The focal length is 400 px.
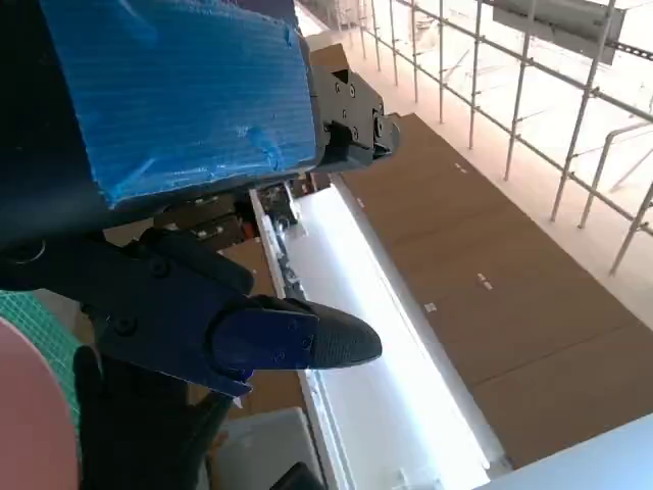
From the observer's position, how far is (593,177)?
2.724 meters

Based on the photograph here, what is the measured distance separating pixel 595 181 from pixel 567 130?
18.25 inches

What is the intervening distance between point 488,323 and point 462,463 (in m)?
0.724

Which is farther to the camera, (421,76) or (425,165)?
(421,76)

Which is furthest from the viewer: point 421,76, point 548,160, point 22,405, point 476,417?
point 421,76

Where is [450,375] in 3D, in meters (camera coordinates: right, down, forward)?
(0.660, 0.672, 2.102)

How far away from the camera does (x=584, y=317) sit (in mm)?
2087

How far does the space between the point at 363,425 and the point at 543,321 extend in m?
1.108

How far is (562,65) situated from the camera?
108.67 inches

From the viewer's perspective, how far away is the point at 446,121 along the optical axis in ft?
12.578

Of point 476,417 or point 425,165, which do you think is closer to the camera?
point 476,417

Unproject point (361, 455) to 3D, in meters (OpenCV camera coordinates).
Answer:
(0.185, 1.056, 2.018)

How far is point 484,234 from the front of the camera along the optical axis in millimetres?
2599

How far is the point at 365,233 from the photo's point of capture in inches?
115.84

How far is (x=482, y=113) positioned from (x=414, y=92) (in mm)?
1025

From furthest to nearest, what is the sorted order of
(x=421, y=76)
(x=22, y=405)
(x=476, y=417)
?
(x=421, y=76) > (x=476, y=417) > (x=22, y=405)

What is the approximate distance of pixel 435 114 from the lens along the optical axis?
156.56 inches

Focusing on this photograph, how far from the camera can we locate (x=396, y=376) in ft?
7.411

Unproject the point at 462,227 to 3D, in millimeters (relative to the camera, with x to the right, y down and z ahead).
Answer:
(920, -137, 2676)

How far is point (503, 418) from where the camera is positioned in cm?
186.1

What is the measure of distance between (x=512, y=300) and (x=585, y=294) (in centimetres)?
37.8

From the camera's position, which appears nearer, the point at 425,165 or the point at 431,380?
the point at 431,380

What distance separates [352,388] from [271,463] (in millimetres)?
870
